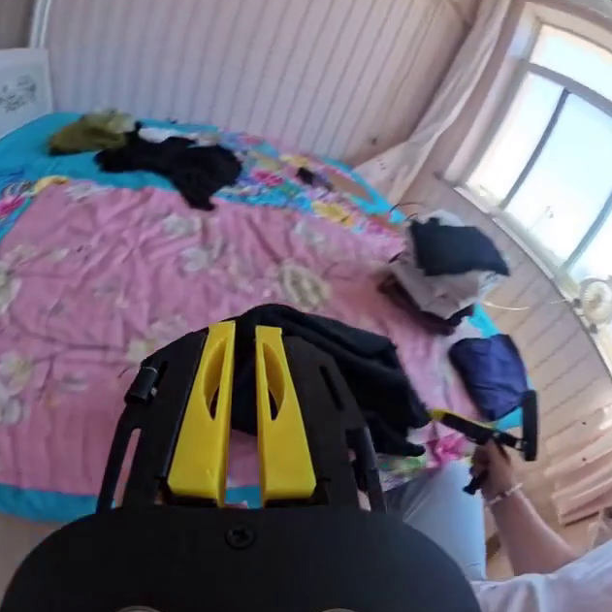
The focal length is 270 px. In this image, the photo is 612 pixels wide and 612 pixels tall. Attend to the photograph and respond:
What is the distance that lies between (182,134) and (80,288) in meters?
1.33

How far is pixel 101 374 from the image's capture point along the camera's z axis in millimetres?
344

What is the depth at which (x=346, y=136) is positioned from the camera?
1.91 metres

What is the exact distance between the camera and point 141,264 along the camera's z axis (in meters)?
0.54

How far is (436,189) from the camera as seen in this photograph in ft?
6.77

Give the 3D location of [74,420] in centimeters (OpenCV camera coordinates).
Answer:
(-33.1, 16.7, 27.8)

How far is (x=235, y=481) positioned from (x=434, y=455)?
0.47m

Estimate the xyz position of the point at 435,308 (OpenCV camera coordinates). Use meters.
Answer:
(0.403, 0.005, 0.808)

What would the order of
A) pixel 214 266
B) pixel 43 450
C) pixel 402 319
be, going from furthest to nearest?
pixel 402 319, pixel 214 266, pixel 43 450

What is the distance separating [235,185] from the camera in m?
1.06

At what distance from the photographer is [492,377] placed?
756mm

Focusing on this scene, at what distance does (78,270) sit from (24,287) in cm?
12.5

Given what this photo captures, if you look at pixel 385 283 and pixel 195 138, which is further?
pixel 195 138

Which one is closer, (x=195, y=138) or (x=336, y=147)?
(x=195, y=138)

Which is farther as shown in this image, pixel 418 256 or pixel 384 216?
pixel 384 216

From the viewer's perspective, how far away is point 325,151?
196.6cm

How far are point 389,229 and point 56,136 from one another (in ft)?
5.55

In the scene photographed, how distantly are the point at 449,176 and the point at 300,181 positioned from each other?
1.45 meters

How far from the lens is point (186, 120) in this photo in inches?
57.03

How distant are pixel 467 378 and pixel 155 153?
1.44 m

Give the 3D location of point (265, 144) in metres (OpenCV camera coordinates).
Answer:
(-0.239, -1.120, 1.692)

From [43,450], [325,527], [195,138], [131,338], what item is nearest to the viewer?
[325,527]

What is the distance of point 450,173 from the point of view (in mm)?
2000
